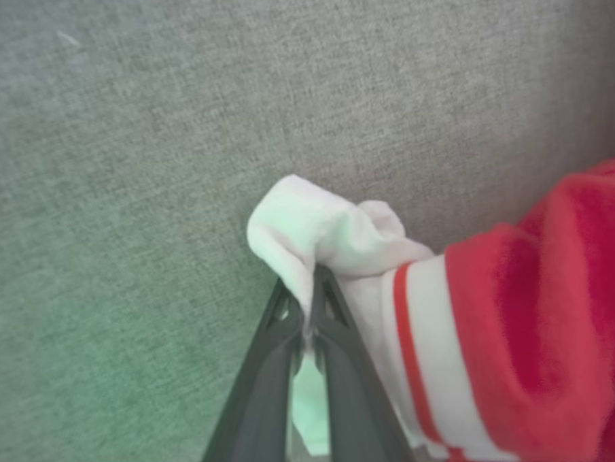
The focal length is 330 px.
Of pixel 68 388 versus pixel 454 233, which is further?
pixel 454 233

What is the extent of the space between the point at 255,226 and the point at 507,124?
90 mm

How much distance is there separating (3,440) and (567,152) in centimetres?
20.1

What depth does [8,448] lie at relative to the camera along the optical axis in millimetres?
85

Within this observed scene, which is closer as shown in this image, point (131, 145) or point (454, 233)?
point (131, 145)

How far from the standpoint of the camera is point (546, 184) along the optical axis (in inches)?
4.72

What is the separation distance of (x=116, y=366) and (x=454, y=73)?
0.421 feet

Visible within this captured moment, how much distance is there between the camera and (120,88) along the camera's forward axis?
7.7 centimetres

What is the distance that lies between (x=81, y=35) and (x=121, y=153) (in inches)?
1.03

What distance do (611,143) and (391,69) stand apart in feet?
0.334

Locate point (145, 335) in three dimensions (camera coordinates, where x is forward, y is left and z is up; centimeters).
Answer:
(8.9, 4.4, -2.8)

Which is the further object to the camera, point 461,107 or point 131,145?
point 461,107

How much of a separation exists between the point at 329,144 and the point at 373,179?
1.7 centimetres

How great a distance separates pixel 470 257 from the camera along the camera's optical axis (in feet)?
0.270

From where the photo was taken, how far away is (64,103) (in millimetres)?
74

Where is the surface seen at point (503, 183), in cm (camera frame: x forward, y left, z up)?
(11.4, -6.8, 1.6)

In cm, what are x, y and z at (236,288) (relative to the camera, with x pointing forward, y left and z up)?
(9.4, 2.0, -1.6)

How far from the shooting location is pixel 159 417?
95 millimetres

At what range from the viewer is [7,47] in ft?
0.229

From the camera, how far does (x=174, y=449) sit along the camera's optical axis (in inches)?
3.91

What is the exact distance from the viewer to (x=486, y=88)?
10.4 centimetres
